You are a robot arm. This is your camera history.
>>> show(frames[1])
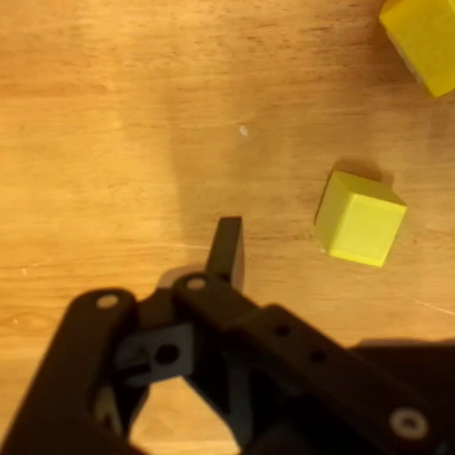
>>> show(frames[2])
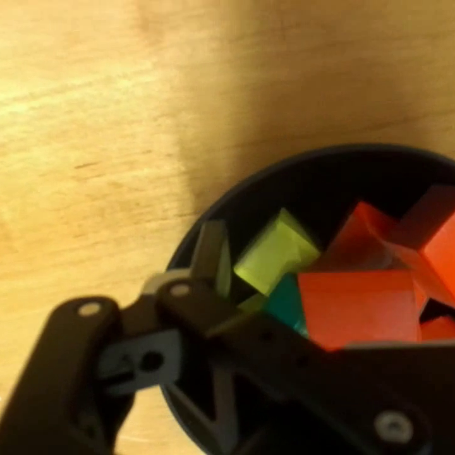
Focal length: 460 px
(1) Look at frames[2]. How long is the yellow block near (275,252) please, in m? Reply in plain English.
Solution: It comes to about 0.036 metres.
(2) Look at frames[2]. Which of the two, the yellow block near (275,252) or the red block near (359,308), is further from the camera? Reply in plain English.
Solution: The yellow block.
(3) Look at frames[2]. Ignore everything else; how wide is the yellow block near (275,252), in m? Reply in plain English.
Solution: Close to 0.023 metres.
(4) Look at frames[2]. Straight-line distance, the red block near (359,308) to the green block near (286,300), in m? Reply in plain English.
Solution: They're about 0.035 metres apart.
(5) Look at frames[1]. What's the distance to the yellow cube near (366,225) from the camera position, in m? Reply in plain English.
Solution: 0.215 metres or so.
